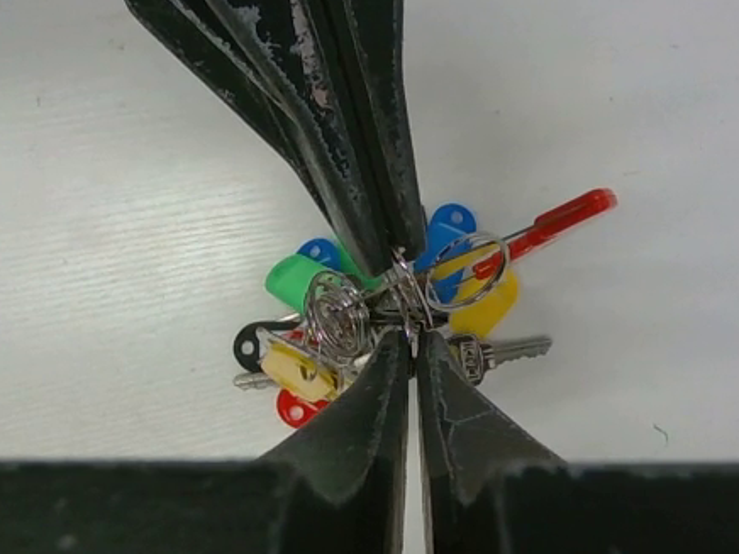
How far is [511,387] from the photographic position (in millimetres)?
292

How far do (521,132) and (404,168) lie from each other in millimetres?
209

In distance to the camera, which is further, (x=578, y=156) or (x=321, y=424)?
(x=578, y=156)

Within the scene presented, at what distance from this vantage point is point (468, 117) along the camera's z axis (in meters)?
0.310

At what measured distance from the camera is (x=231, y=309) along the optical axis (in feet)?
0.973

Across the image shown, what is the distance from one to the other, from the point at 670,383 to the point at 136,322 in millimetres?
240

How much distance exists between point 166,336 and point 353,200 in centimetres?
20.2

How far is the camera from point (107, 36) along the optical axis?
31.5 centimetres

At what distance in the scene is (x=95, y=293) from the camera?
29.7cm

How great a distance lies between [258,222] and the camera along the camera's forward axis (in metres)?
0.302

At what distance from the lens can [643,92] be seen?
0.314 meters

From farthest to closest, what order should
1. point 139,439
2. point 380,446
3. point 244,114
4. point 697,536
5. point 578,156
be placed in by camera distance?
1. point 578,156
2. point 139,439
3. point 244,114
4. point 380,446
5. point 697,536

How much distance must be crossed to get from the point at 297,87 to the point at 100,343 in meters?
0.228

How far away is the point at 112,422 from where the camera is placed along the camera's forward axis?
0.948 feet

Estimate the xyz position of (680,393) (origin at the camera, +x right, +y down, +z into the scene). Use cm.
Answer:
(14.2, 5.3, 29.2)

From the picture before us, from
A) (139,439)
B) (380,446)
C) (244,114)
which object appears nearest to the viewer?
(380,446)

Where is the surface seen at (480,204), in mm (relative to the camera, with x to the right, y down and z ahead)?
(52, -34, 304)

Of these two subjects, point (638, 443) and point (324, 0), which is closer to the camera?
point (324, 0)

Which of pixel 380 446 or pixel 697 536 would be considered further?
pixel 380 446

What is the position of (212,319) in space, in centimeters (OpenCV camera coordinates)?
(-6.8, 1.8, 29.6)

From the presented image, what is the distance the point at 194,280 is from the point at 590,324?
0.179m

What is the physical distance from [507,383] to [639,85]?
0.160 meters

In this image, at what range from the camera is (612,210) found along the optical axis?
304 millimetres
